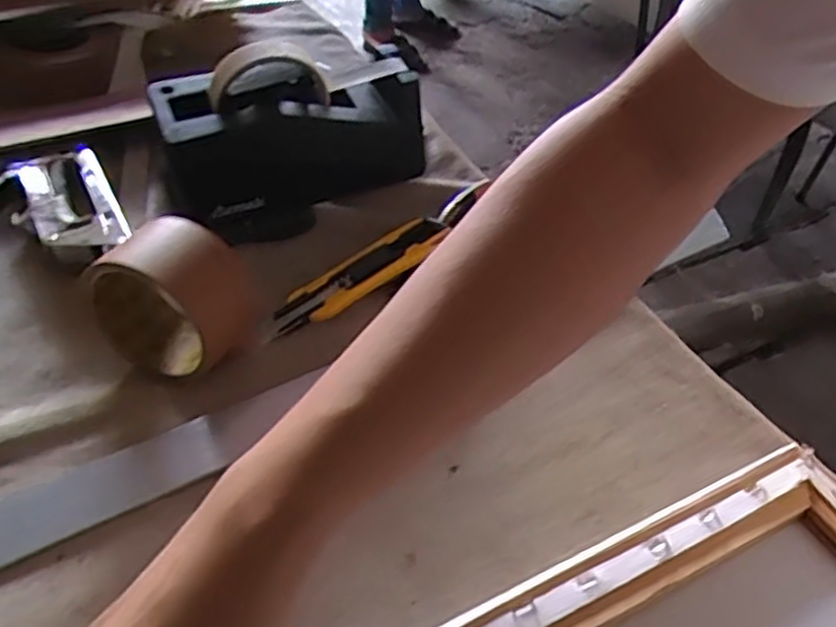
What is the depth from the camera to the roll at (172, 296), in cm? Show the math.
Edges: (131, 235), (222, 359)
Real size parallel to the image plane ≈ 9.3 cm
Apparent size = √((222 - 131)² + (359 - 235)²) = 154 px
Focal length ≈ 700 px
Depth = focal length × real size / apparent size = 700 × 9.3 / 154 = 42.3 cm
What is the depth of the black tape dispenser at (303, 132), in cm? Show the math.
Edges: (163, 142), (424, 142)
Real size parallel to the image plane ≈ 20.1 cm
Apparent size = 424 - 163 = 261 px
Depth = focal length × real size / apparent size = 700 × 20.1 / 261 = 53.9 cm
